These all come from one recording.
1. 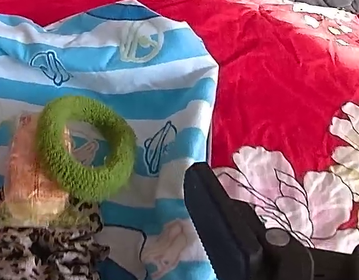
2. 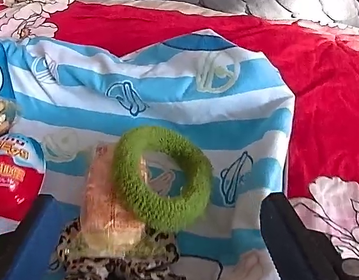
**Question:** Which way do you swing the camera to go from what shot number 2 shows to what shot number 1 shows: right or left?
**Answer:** right

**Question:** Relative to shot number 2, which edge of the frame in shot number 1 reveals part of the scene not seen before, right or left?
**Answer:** right

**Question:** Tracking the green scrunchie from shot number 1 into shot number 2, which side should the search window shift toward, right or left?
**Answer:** right

